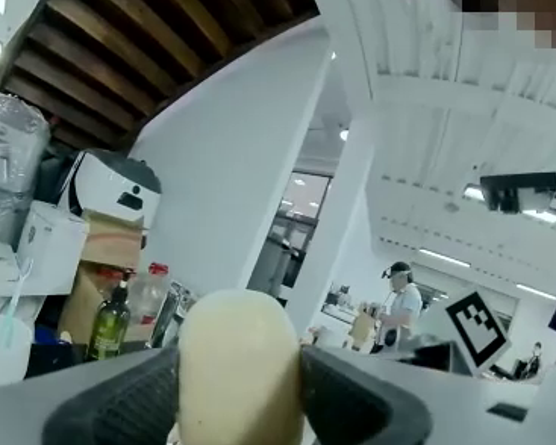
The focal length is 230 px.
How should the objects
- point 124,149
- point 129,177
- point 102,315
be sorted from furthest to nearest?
point 124,149 → point 129,177 → point 102,315

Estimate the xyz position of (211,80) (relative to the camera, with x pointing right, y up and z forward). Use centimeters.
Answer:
(-53.6, 123.0, 174.8)

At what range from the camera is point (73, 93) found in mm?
1268

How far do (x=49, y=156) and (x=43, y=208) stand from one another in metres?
1.036

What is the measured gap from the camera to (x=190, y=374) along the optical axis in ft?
0.260

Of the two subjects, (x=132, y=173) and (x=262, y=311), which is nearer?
(x=262, y=311)

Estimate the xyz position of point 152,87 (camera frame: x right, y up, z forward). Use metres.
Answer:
(-0.973, 1.121, 1.533)

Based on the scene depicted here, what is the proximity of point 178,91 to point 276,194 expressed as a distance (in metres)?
1.280

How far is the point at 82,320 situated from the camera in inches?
26.43

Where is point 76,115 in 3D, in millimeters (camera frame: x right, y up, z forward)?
(-1725, 991, 1460)

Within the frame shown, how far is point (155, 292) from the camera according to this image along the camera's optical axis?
1074 mm

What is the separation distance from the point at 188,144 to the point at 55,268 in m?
1.239

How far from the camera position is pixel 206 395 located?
0.076 metres

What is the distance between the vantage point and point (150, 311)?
3.362ft

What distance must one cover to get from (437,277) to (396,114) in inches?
188.76

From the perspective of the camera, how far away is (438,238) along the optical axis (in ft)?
14.566

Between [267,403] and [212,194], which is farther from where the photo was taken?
[212,194]

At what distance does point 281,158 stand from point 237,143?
34.6cm

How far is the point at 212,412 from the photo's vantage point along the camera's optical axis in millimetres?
73

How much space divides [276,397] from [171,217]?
149.6 cm

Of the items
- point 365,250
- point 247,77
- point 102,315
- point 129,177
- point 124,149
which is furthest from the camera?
point 365,250

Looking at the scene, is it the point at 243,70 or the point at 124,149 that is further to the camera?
the point at 124,149

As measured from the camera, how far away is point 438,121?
6.493 feet
